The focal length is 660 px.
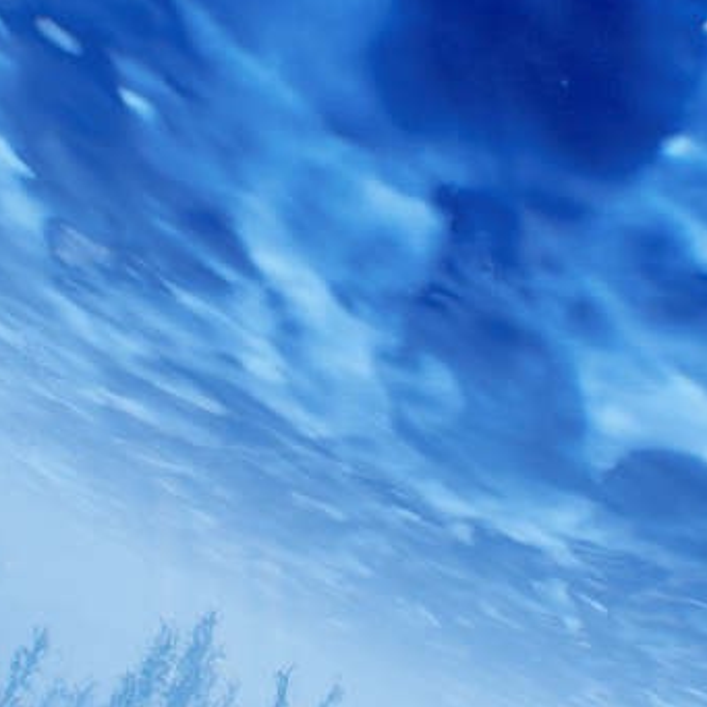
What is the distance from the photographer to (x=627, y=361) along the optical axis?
9720 mm

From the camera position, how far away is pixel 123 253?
1263cm

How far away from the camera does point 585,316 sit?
9.30 m

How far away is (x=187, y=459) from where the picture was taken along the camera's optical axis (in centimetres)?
2224

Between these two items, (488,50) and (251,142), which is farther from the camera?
(251,142)

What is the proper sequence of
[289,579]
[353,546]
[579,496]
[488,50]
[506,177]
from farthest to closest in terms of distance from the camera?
[289,579]
[353,546]
[579,496]
[506,177]
[488,50]

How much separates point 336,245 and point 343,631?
113 feet

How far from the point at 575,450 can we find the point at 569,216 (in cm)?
545

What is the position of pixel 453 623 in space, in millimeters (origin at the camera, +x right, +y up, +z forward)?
(3912, -10900, 26205)

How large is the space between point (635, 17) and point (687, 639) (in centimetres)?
1658

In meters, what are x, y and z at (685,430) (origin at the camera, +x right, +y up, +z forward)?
(4.95, -1.22, 10.48)

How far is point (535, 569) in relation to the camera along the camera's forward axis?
17.7 meters

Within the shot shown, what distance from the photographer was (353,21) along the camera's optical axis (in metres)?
7.12

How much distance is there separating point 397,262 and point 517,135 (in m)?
2.79

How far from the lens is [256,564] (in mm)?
32916

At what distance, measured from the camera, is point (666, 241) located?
7.87 m

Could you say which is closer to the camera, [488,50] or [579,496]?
[488,50]

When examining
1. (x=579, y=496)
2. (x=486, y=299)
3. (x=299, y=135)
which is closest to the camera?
(x=299, y=135)

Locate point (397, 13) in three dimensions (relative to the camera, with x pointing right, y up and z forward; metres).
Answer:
(0.38, 3.28, 6.89)

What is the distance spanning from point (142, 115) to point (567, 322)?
6561mm

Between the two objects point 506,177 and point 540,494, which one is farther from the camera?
point 540,494

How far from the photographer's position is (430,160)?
322 inches

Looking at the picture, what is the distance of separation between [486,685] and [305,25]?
115 feet
